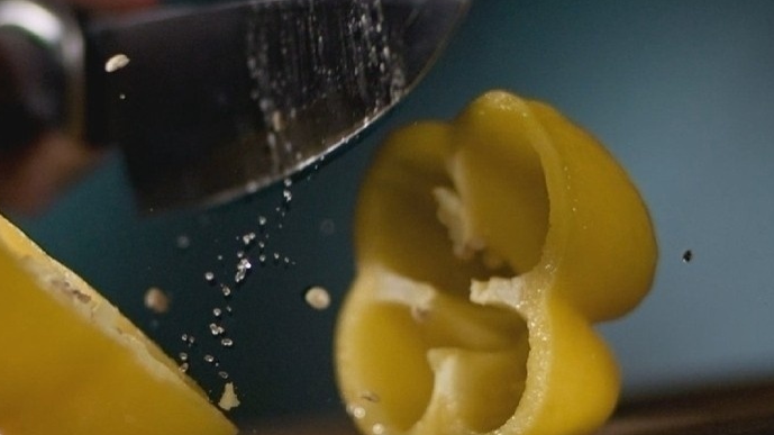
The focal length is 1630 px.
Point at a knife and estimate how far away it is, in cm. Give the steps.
Location: (217, 82)
Endpoints: (0, 92), (428, 68)
Span in pixels = sqrt((428 - 0)^2 + (92 - 68)^2) = 429 px
Actual span: about 10.8 cm
Distance = focal length * actual span / span in pixels = 1630 * 10.8 / 429 = 41.0 cm
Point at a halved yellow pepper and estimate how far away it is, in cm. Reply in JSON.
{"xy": [488, 284], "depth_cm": 36.1}
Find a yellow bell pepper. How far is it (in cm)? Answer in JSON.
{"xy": [43, 371], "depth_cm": 31.0}
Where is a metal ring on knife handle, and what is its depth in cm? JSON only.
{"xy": [37, 57], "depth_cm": 43.5}
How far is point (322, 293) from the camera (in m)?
0.442
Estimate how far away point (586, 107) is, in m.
0.442
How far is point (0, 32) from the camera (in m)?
0.448
